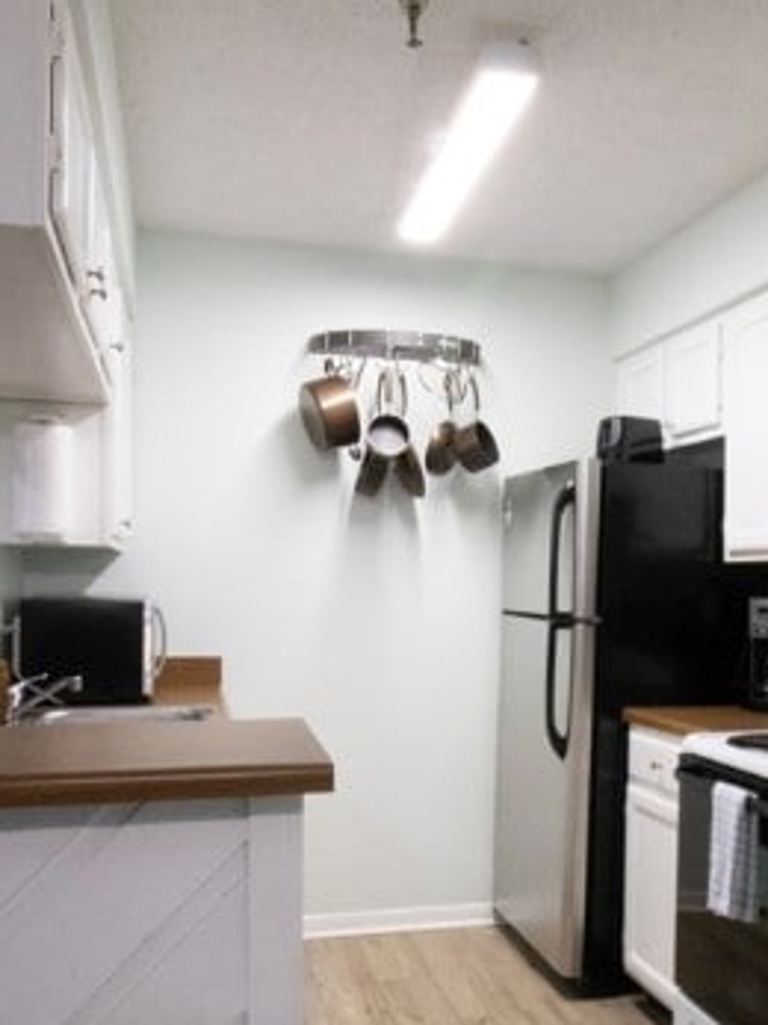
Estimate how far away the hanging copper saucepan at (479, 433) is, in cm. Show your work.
Edges: (465, 378), (486, 474)
Physical size ≈ 36.3 cm
Apparent size = √((486 - 465)² + (474 - 378)²) = 98 px
Focal length ≈ 1030 px
Depth = focal length × physical size / apparent size = 1030 × 36.3 / 98 = 381.5 cm
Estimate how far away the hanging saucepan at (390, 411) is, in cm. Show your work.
Edges: (389, 363), (389, 460)
Physical size ≈ 36.0 cm
Apparent size = 460 - 363 = 97 px
Depth = focal length × physical size / apparent size = 1030 × 36.0 / 97 = 382.3 cm
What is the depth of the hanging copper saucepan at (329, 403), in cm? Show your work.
Edges: (331, 362), (331, 454)
Physical size ≈ 32.6 cm
Apparent size = 454 - 362 = 92 px
Depth = focal length × physical size / apparent size = 1030 × 32.6 / 92 = 365.0 cm
